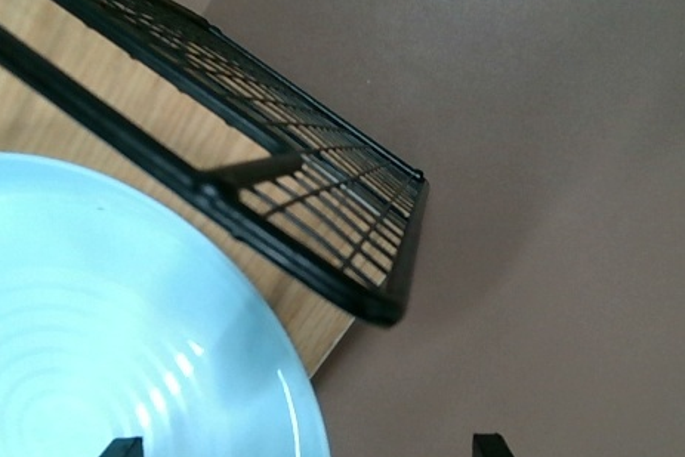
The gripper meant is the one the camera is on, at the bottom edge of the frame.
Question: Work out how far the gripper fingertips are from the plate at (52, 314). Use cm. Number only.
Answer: 8.8

